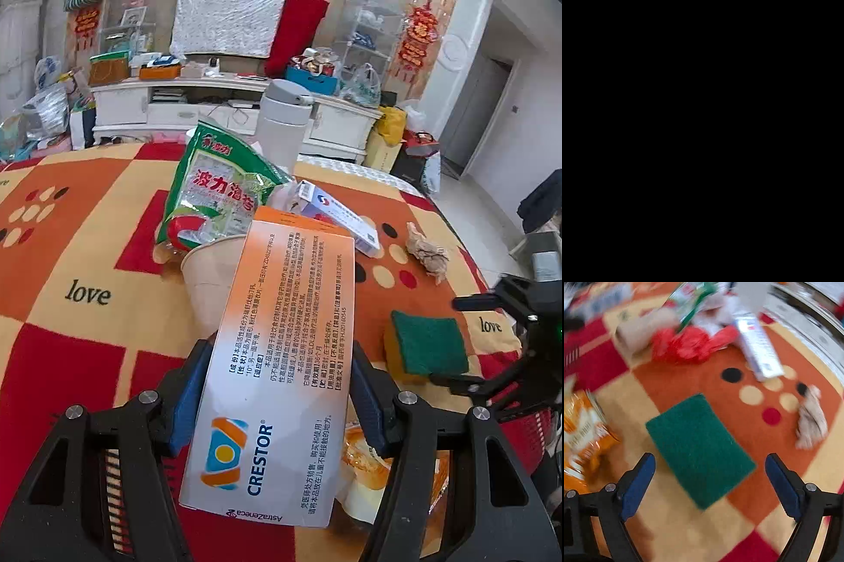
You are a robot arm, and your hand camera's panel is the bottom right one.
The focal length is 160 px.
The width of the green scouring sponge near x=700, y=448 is 2.4 inches.
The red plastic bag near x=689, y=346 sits 7.3 inches from the camera.
